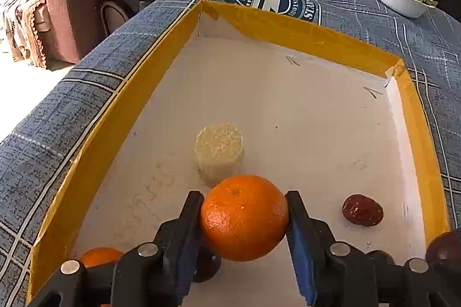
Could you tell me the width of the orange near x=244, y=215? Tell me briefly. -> About 34 mm across.
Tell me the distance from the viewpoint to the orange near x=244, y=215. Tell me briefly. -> Around 94 mm.
